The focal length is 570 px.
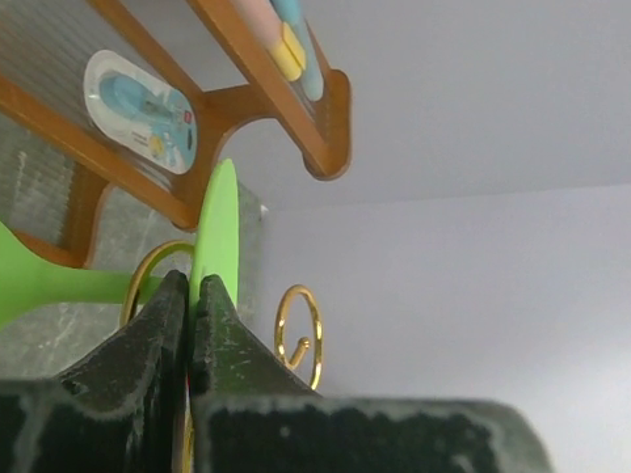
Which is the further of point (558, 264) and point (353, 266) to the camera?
point (353, 266)

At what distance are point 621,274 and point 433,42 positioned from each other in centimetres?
53.7

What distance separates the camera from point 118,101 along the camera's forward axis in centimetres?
41.5

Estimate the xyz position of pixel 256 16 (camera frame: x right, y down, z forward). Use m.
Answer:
(-0.036, -0.132, 0.333)

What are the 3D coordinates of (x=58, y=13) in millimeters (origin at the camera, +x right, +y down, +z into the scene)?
(-180, -157, 367)

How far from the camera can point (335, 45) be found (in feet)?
2.087

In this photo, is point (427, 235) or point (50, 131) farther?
point (427, 235)

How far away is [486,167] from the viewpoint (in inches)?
37.10

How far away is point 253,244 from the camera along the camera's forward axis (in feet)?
3.517

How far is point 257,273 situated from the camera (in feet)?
3.557

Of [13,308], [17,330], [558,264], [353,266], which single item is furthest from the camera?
[353,266]

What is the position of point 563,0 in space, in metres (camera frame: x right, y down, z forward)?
(0.234, -0.227, 0.574)

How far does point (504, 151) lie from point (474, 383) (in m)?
0.371

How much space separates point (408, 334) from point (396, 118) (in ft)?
1.315

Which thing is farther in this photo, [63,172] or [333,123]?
[63,172]

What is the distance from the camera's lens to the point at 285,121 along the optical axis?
0.408m

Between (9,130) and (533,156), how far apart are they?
0.729 metres

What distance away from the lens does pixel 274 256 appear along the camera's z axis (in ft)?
3.707

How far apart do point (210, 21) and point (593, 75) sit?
54.4 cm

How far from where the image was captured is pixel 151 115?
1.492 feet

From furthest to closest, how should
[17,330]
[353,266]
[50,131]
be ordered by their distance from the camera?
[353,266] → [17,330] → [50,131]

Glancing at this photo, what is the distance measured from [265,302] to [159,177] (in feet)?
2.124

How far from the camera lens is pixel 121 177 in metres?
0.427
